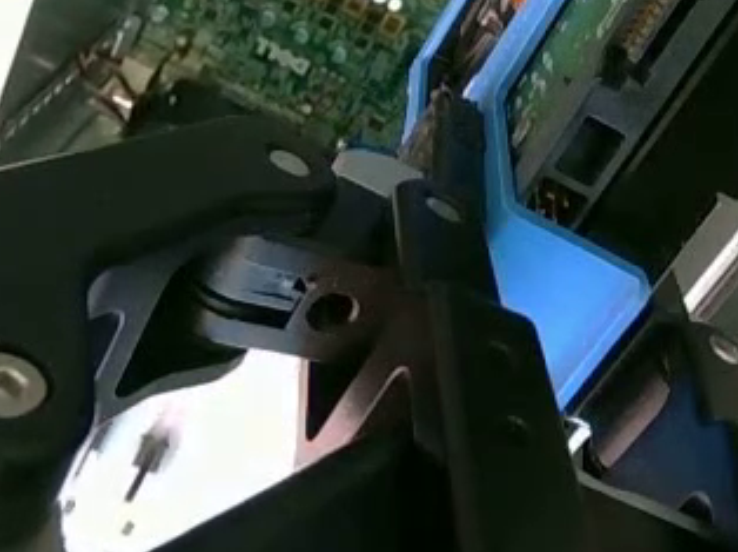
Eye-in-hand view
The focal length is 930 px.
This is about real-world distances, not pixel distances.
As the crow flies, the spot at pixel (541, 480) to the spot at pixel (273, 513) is 2.2 cm.
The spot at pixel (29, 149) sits 35.6 cm from the camera.
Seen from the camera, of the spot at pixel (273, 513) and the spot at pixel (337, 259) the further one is the spot at pixel (337, 259).
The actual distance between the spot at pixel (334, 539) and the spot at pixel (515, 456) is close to 1.7 cm.
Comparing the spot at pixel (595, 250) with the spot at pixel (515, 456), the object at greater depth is the spot at pixel (595, 250).
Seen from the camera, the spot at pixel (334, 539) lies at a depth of 7.3 cm.
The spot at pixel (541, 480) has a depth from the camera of 7.8 cm.
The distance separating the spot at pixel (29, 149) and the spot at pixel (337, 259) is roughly 28.2 cm.
